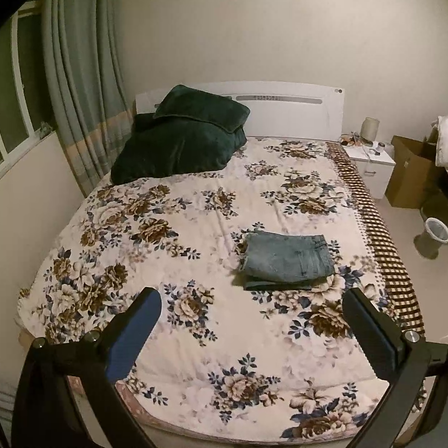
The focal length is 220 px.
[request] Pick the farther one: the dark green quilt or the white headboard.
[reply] white headboard
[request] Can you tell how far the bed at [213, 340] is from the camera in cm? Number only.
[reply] 62
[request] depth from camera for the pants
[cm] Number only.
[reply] 76
